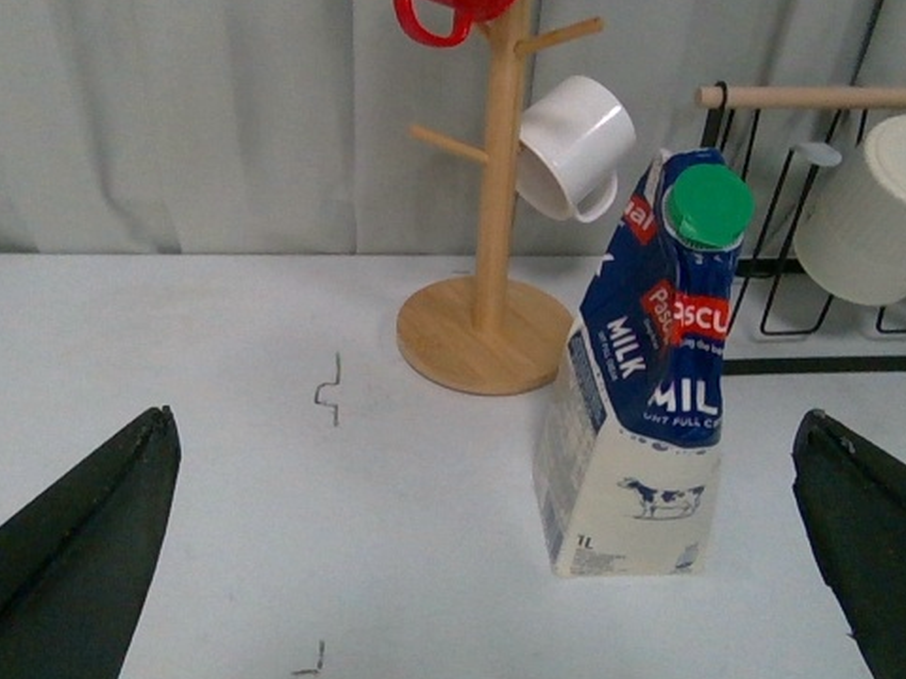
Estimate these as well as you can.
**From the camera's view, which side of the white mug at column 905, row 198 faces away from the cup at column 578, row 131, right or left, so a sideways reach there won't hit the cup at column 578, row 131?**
right

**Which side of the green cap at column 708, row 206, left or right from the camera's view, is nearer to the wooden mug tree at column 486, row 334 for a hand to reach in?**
left

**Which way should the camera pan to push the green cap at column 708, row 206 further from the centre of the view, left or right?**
left

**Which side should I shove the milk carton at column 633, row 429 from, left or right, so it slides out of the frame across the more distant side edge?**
right

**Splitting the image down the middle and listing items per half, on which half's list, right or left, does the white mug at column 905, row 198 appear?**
right

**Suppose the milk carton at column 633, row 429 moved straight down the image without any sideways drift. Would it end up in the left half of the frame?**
no

